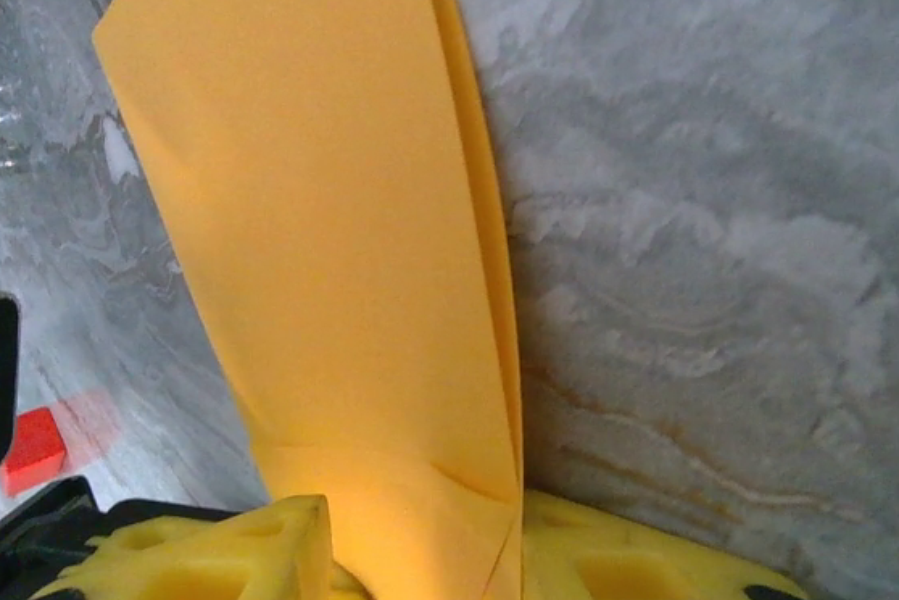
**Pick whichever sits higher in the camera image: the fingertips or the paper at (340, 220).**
the paper at (340, 220)

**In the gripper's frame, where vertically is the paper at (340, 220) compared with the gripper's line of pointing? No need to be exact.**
up by 37 mm

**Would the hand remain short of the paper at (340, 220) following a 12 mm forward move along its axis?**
yes

